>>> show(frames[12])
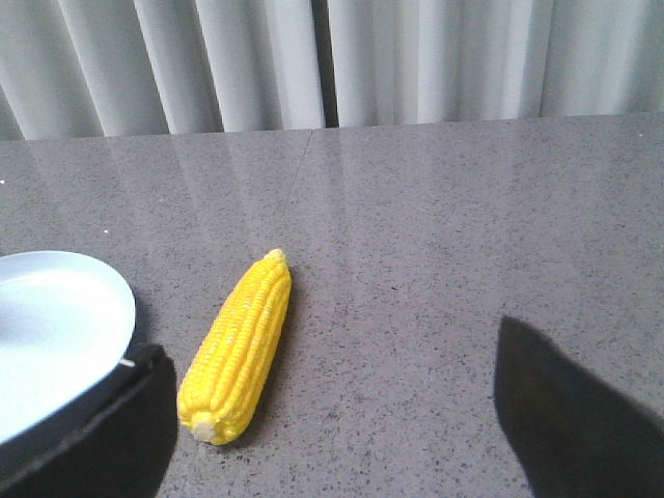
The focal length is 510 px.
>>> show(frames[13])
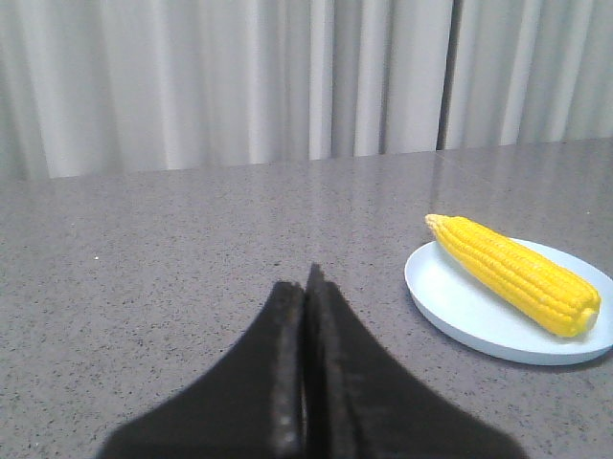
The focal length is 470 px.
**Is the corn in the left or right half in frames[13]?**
right

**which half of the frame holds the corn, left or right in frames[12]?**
left

